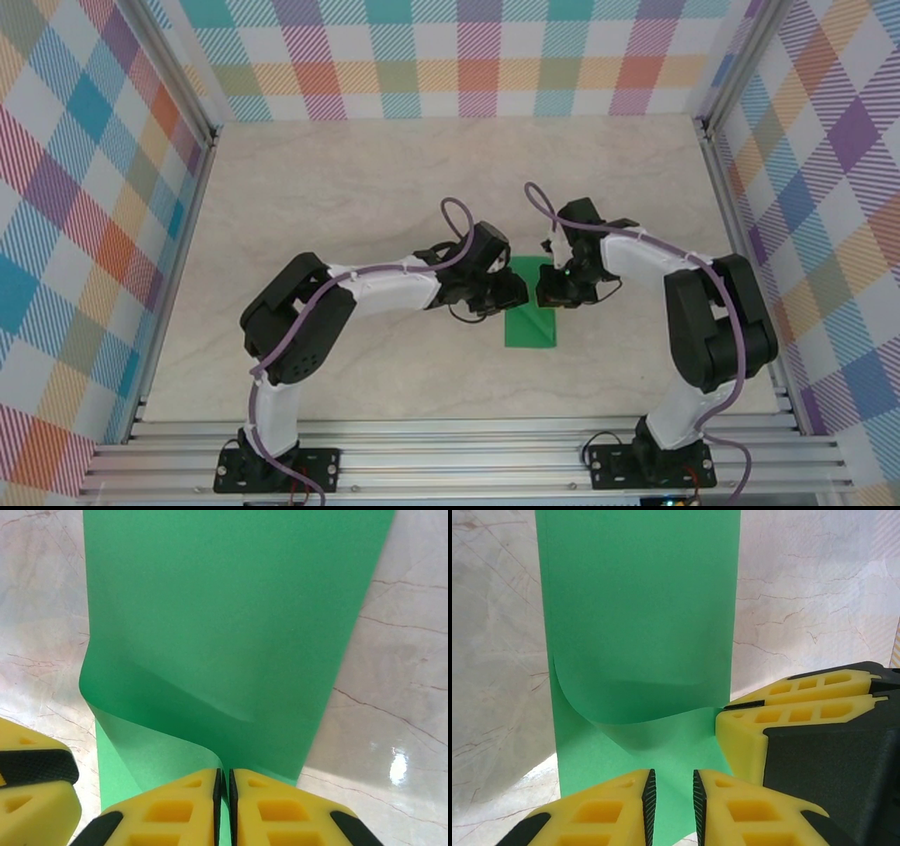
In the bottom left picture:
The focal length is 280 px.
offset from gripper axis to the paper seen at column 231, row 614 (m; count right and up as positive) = 0.002, 0.052
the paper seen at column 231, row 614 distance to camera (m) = 0.089
